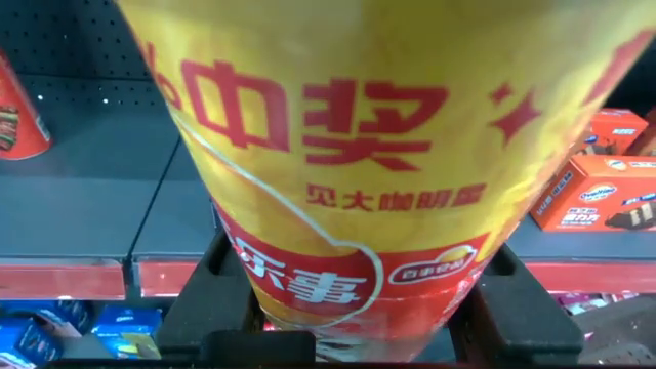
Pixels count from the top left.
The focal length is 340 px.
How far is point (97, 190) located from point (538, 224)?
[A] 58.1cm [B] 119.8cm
A
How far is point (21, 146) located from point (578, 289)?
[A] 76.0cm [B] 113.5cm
A
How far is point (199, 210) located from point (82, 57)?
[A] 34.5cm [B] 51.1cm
A
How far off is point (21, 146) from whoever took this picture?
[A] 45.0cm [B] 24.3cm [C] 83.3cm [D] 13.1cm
A
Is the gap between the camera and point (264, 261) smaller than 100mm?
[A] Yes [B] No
A
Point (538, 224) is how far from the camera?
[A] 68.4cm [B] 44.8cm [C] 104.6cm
B
